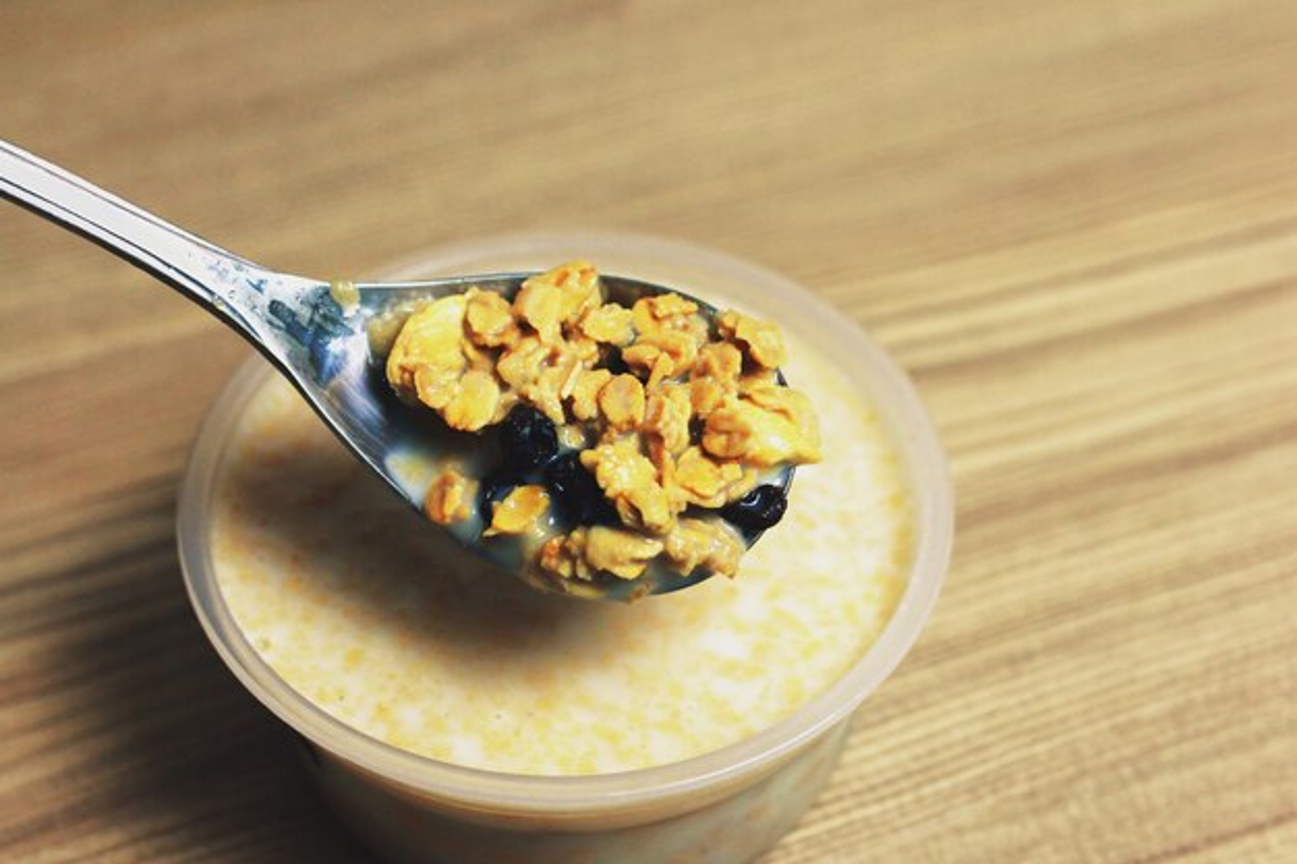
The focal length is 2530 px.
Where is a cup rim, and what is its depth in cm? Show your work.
Position in the image: (637, 780)
Edge pixels: (208, 637), (947, 494)
Span in the image = sqrt((947 - 208)**2 + (637 - 494)**2) = 753 px
Physical span ~ 8.8 cm
Distance from the camera = focal length * physical span / span in the image = 2530 * 8.8 / 753 = 29.6 cm
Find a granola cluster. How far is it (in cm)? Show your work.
Position in the image: (610, 411)
Edge pixels: (390, 353), (813, 461)
Span in the image = sqrt((813 - 390)**2 + (461 - 353)**2) = 437 px
Physical span ~ 4.9 cm
Distance from the camera = focal length * physical span / span in the image = 2530 * 4.9 / 437 = 28.4 cm
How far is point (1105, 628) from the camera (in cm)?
34.2
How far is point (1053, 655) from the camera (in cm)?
33.9
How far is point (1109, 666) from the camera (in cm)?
33.7
